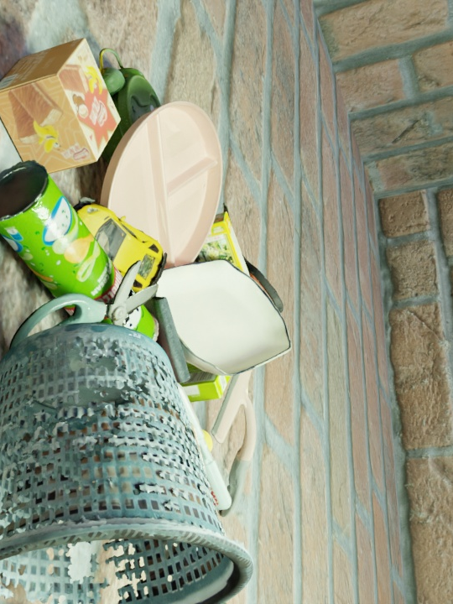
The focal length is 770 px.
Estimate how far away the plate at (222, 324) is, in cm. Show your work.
Endpoints: (193, 263), (244, 371)
Actual size ≈ 15.4 cm
Apparent size = sqrt((244 - 193)^2 + (371 - 263)^2) = 119 px
Depth = focal length * actual size / apparent size = 770 * 15.4 / 119 = 99.6 cm
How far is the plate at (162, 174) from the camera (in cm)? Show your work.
Endpoints: (169, 102), (169, 268)
Actual size ≈ 20.1 cm
Apparent size = 268 - 102 = 166 px
Depth = focal length * actual size / apparent size = 770 * 20.1 / 166 = 93.2 cm
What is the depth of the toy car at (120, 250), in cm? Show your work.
Endpoints: (80, 199), (155, 282)
Actual size ≈ 12.2 cm
Apparent size = sqrt((155 - 80)^2 + (282 - 199)^2) = 112 px
Depth = focal length * actual size / apparent size = 770 * 12.2 / 112 = 83.9 cm
